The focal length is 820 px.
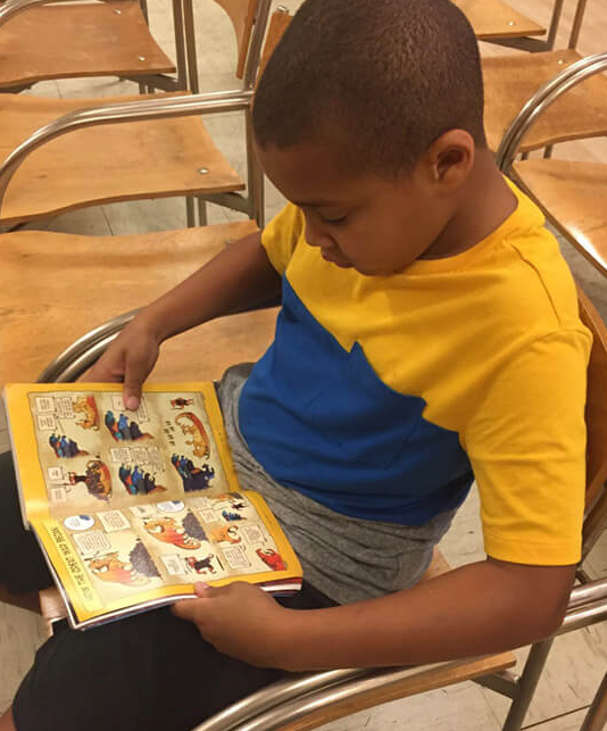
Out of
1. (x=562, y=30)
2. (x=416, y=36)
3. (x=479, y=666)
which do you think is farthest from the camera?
(x=562, y=30)

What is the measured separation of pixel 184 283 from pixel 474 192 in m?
0.44

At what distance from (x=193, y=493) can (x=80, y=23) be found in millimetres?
1552

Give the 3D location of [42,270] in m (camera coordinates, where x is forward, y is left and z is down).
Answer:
(1.24, 0.39, -0.14)

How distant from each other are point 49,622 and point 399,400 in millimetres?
372

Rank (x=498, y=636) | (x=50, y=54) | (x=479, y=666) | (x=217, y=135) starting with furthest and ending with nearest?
(x=217, y=135), (x=50, y=54), (x=479, y=666), (x=498, y=636)

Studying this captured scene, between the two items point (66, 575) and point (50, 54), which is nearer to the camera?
point (66, 575)

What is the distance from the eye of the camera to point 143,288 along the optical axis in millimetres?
1230

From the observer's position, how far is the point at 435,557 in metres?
0.92

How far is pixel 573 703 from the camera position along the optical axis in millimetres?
1225

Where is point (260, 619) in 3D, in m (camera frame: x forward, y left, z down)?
(0.66, 0.03, 0.20)

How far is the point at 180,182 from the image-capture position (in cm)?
142

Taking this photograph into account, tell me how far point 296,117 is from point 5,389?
48 centimetres

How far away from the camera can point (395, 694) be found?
0.71m

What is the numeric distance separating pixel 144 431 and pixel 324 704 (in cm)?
35

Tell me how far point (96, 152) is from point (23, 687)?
41.4 inches

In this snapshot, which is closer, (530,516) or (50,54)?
(530,516)

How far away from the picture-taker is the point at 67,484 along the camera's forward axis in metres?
0.80

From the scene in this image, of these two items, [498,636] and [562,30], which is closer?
[498,636]

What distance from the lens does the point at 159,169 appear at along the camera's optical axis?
1.47 metres

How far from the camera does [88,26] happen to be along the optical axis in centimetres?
197

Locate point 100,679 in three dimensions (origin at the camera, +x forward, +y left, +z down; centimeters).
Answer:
(70, 17, 27)

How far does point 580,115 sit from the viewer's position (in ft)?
5.43
